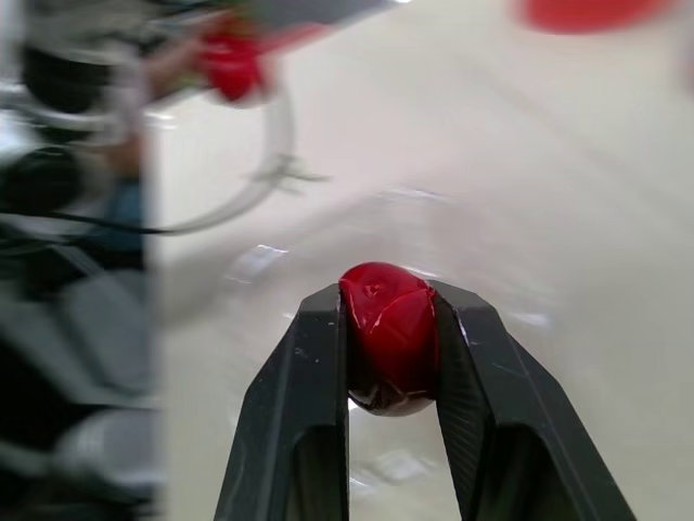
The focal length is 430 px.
From where the picture was taken, point (337,332) is about 7.0 centimeters away.
The estimated distance from point (337,332) to point (363,284) is 1.7 centimeters.
Looking through the camera, point (393,359) is about 7.6 centimeters away.
Along the camera's viewing axis, point (363,284) is 8.5 centimeters out.
